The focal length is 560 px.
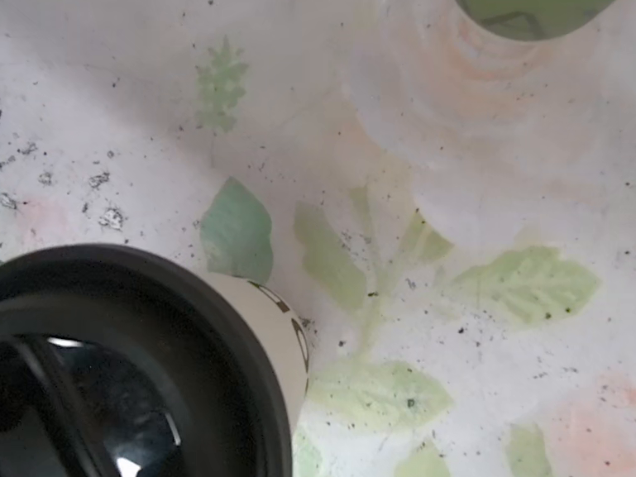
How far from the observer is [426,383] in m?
0.22

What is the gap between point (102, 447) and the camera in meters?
0.11

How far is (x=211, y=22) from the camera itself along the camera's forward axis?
23.2cm

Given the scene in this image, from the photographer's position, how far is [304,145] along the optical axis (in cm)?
22.5

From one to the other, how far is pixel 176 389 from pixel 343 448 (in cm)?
13.6

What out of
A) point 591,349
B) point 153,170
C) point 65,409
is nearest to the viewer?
point 65,409

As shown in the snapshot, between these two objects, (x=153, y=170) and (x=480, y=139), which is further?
(x=153, y=170)

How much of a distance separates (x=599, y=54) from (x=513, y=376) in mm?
119

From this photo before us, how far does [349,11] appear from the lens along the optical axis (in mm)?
222

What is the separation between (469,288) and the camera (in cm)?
21.5

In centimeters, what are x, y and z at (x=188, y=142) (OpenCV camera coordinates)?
(-5.3, -3.6, 23.3)

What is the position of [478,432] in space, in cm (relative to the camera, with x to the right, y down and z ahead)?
(6.4, 7.2, 21.4)

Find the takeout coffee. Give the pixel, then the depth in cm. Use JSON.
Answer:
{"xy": [93, 460], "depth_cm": 10.6}

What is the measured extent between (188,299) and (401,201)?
0.396ft

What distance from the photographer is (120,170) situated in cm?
23.8

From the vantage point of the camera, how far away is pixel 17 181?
0.25 metres

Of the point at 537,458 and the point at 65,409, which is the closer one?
the point at 65,409

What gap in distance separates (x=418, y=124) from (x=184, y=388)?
0.480 ft
